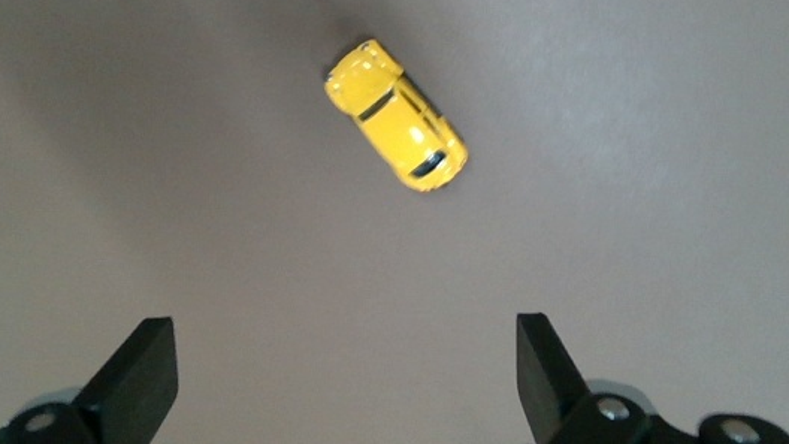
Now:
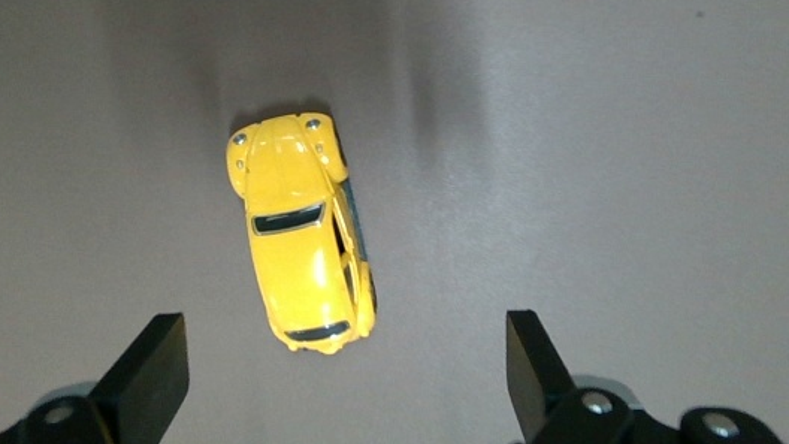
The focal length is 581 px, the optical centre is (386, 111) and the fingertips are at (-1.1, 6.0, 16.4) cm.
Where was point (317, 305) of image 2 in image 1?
[417, 146]
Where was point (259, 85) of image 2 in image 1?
[325, 45]
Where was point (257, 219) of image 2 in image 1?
[359, 115]
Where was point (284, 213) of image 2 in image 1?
[373, 104]
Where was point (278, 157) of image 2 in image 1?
[356, 76]
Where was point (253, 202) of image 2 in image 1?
[353, 108]
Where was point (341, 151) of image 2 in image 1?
[391, 56]
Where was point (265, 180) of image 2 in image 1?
[353, 92]
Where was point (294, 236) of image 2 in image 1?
[383, 112]
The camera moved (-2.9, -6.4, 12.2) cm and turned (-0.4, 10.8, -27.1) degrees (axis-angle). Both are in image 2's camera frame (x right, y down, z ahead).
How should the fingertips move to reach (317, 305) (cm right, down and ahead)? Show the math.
In image 1: (417, 146)
Lens distortion: small
With the camera's turn undone = (417, 146) rotated by (0.4, -10.8, 27.1) degrees = (292, 127)
Parallax in y = 127 − 305 = -178 px
Pixels from centre = 127 − 111 = 16 px
Depth = (focal length × move down − pixels from centre × move ahead) / parallax = (581 × (-6.4) − 16 × 12.2) / (-178) = (-3718.4 − 195.2) / (-178) = -3913.6 / (-178) = 22.0 cm
Right of the camera = (x − centre x) × depth / focal length = (317 − 386) × 22.0 / 581 = -2.6 cm
Down from the camera = (y − centre y) × depth / focal length = (305 − 111) × 22.0 / 581 = 7.3 cm
Offset = (right, down, depth) − fingertips = (-2.6, 7.3, 22.0) − (-1.1, 6.0, 16.4) = (-1.5, 1.3, 5.6) cm
Between the fingers? no
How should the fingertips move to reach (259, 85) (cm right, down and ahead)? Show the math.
In image 1: (325, 45)
Lens distortion: small
With the camera's turn undone = (325, 45) rotated by (0.4, -10.8, 27.1) degrees = (255, -8)
Parallax in y = -8 − 85 = -93 px
Pixels from centre = -8 − 111 = -119 px
Depth = (focal length × move down − pixels from centre × move ahead) / parallax = (581 × (-6.4) − (-119) × 12.2) / (-93) = (-3718.4 − (-1451.8)) / (-93) = -2266.6 / (-93) = 24.4 cm
Right of the camera = (x − centre x) × depth / focal length = (259 − 386) × 24.4 / 581 = -5.3 cm
Down from the camera = (y − centre y) × depth / focal length = (85 − 111) × 24.4 / 581 = -1.1 cm
Offset = (right, down, depth) − fingertips = (-5.3, -1.1, 24.4) − (-1.1, 6.0, 16.4) = (-4.2, -7.1, 8.0) cm
Between the fingers? no
